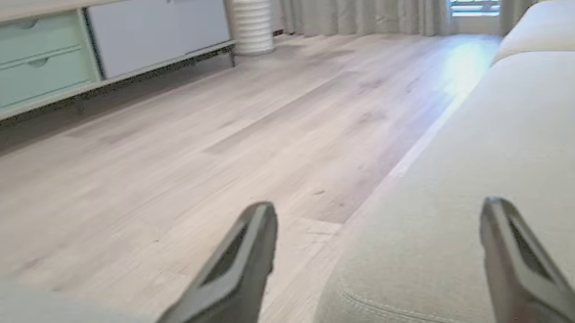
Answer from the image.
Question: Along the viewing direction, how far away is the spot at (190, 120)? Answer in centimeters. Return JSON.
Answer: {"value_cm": 226}

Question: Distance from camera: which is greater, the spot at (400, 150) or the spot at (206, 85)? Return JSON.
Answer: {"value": "spot at (206, 85)"}

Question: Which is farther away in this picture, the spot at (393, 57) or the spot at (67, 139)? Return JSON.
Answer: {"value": "spot at (393, 57)"}

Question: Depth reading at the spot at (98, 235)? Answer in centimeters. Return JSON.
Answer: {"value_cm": 141}

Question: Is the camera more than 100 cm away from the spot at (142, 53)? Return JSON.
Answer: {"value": true}

